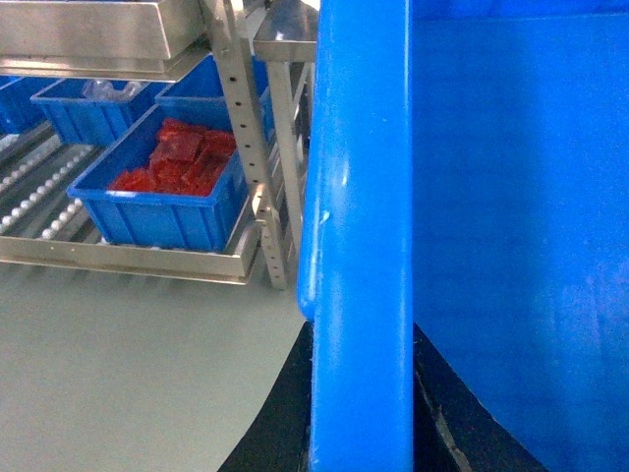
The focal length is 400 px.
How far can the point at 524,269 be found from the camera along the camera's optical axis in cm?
21.8

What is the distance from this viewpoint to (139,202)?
0.912 metres

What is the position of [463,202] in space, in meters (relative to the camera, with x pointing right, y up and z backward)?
(0.083, 0.024, -0.231)

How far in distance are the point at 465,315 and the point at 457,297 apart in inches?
0.40

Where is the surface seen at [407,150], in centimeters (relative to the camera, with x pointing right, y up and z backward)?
(1.5, 1.7, -7.1)

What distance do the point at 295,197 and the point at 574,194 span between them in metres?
0.832

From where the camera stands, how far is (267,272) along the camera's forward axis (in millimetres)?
1324

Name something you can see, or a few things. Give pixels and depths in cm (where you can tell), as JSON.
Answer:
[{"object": "metal roller shelf rack", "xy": [250, 147], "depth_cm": 87.5}, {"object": "grey floor", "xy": [128, 373]}, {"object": "smaller blue plastic bin", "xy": [162, 212], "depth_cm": 93.6}]

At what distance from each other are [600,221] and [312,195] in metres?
0.221

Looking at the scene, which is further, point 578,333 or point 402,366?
point 578,333

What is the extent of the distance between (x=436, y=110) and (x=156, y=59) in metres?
0.489

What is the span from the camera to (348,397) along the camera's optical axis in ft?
0.202

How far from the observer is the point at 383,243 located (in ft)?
0.219

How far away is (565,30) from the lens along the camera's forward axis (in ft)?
0.828

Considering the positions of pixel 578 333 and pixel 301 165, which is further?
pixel 301 165

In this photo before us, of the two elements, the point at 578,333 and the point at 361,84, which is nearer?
the point at 361,84

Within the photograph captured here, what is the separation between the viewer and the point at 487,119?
242 mm

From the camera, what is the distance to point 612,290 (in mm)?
212
